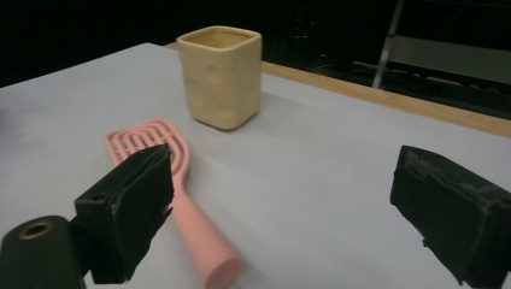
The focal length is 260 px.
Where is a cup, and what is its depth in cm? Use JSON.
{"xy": [221, 49], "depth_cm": 27.8}
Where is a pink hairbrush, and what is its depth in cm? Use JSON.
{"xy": [218, 263], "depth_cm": 17.0}
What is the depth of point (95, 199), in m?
0.061
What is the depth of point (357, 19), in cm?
147.1
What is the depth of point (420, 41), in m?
1.419
